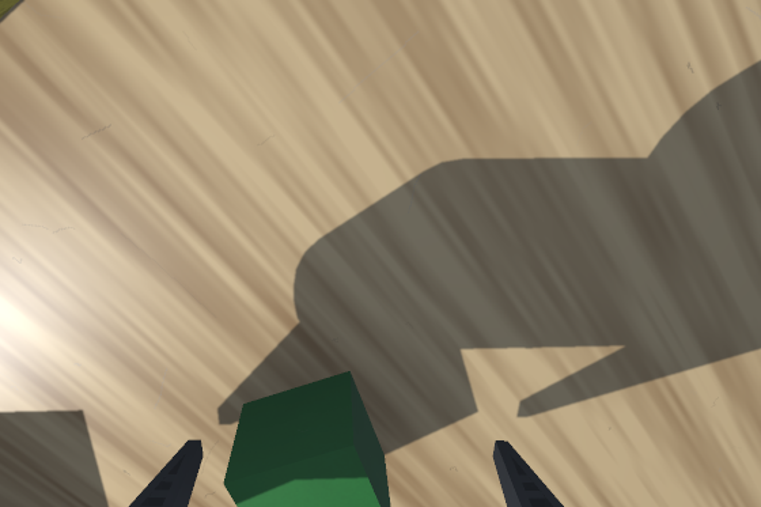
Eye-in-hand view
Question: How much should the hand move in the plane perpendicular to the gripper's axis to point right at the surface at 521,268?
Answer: Right: 42 millimeters, up: 45 millimeters

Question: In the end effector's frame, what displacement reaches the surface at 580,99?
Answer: Right: 49 millimeters, up: 82 millimeters, forward: 12 millimeters

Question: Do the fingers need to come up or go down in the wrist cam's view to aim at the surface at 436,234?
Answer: Up

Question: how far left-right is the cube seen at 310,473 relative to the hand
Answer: Left: 8 millimeters

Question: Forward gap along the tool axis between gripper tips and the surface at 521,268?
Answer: 11 millimeters

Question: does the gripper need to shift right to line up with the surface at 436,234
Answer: Yep

